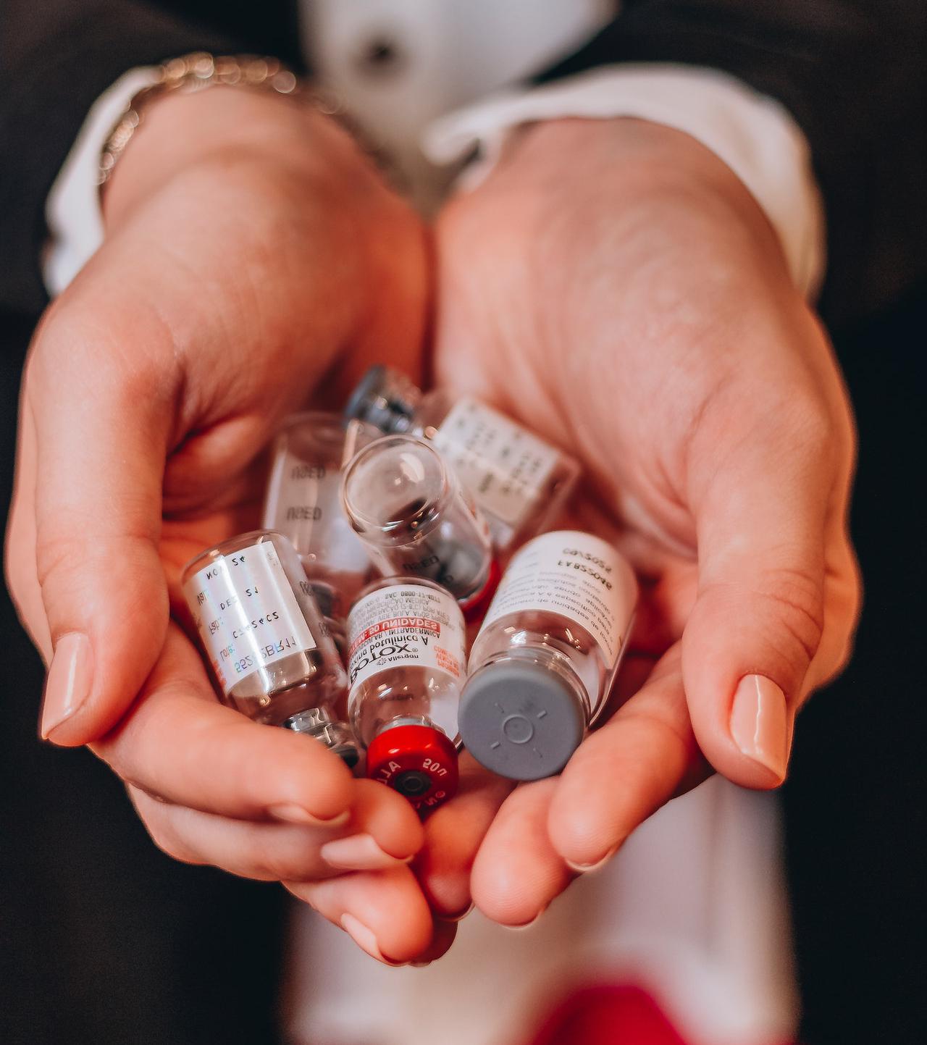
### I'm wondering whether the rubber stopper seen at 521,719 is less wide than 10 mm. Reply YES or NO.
NO

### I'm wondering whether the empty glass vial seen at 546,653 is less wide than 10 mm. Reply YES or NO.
NO

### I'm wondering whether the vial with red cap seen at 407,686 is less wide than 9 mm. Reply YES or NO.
NO

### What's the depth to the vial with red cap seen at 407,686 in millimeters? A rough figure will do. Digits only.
266

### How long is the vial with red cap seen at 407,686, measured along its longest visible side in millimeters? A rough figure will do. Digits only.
42

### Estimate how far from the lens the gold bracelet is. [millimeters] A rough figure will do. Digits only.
377

